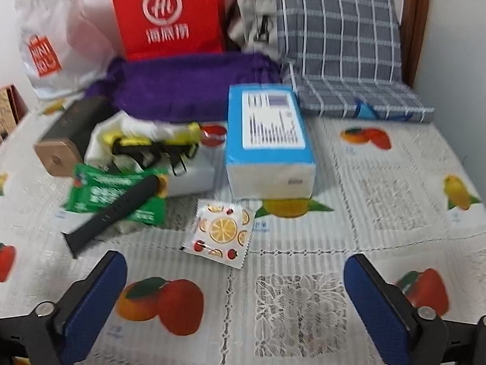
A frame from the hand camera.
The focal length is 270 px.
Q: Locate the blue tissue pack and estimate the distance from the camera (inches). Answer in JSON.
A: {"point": [266, 135], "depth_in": 10.8}
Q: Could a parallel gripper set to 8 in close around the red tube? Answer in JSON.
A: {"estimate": null}
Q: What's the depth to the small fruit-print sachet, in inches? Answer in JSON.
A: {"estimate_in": 10.2}
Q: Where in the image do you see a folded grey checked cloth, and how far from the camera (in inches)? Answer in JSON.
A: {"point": [342, 32], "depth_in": 16.8}
